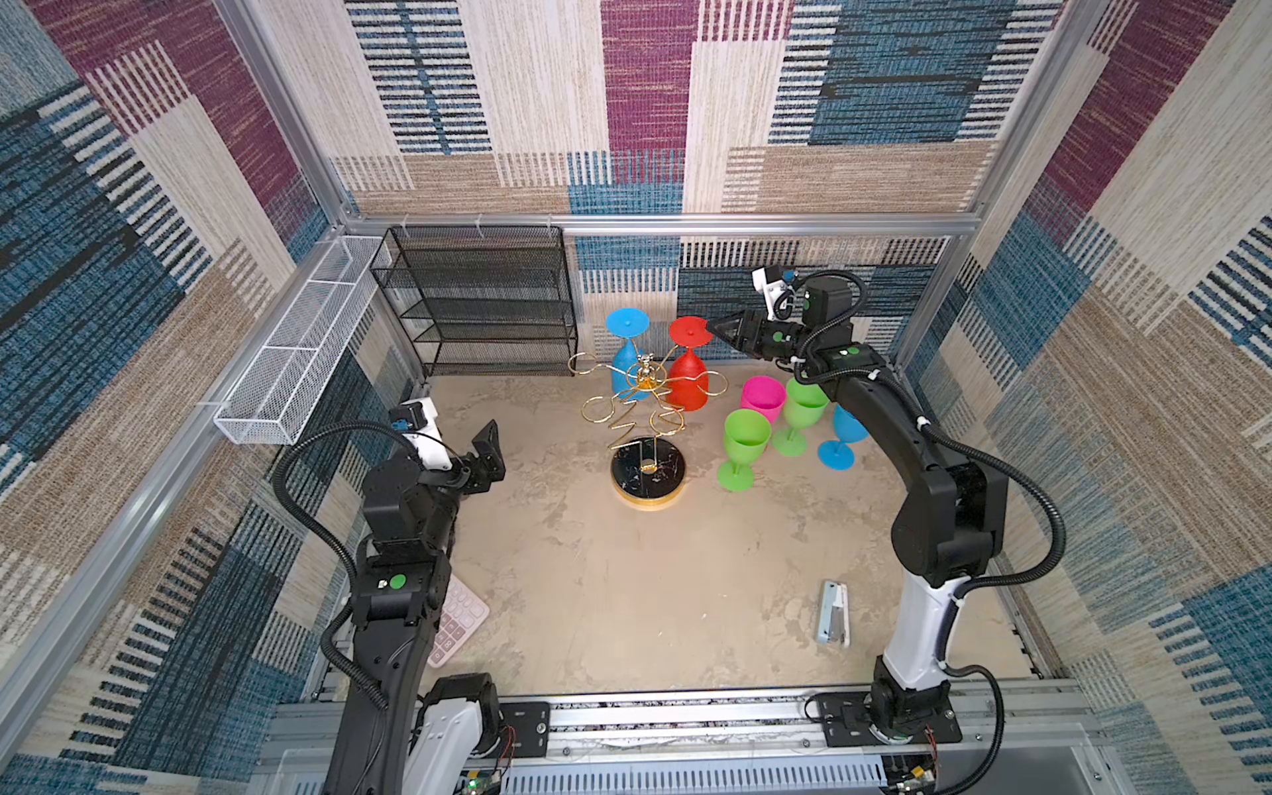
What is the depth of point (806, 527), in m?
0.958
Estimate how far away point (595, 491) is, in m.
1.013
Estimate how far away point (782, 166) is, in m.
0.897
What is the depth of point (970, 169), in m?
0.907
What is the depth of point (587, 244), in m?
1.022
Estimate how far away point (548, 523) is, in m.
0.966
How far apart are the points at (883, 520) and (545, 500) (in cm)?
65.8
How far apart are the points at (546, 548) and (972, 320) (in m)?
0.945
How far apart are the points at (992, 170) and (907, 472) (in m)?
0.677
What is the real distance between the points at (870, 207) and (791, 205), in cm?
15.5
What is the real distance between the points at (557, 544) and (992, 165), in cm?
103.9
